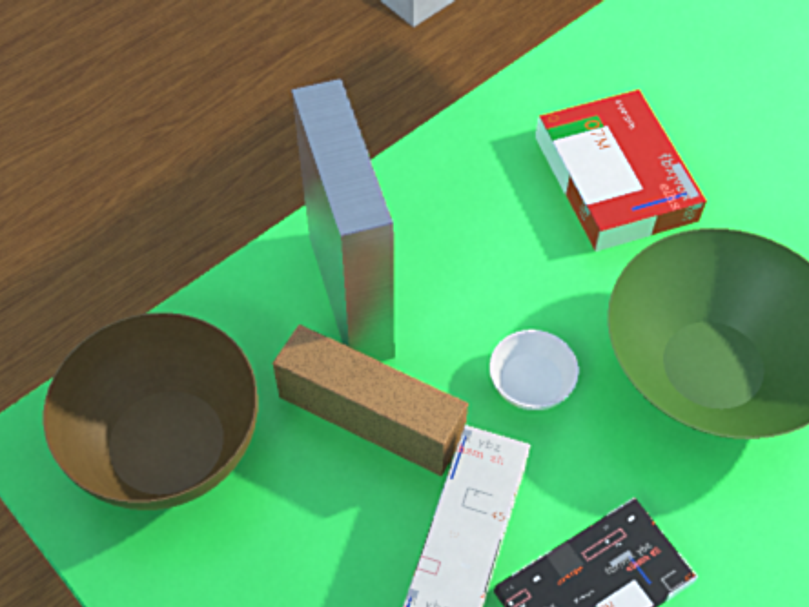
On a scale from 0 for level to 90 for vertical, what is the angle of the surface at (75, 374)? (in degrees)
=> 75°
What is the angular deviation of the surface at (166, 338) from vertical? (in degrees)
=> 21°
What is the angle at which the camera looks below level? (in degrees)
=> 58°
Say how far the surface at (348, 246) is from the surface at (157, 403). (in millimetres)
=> 219mm
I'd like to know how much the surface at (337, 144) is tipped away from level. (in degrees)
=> 0°
